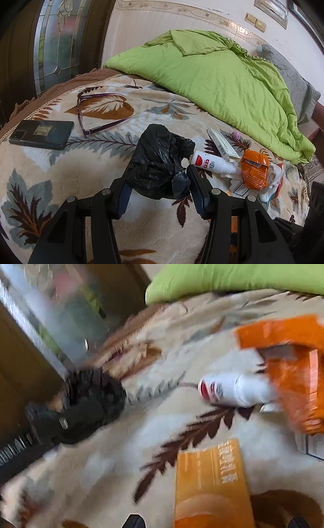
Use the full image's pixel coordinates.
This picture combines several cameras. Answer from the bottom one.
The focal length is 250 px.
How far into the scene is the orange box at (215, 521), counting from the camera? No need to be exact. 120 mm
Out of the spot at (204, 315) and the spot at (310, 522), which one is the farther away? the spot at (204, 315)
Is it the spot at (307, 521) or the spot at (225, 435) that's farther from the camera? the spot at (225, 435)
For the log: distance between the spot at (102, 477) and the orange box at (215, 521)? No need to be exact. 146 mm
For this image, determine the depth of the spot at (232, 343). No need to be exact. 276 mm
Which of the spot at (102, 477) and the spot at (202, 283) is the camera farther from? the spot at (202, 283)
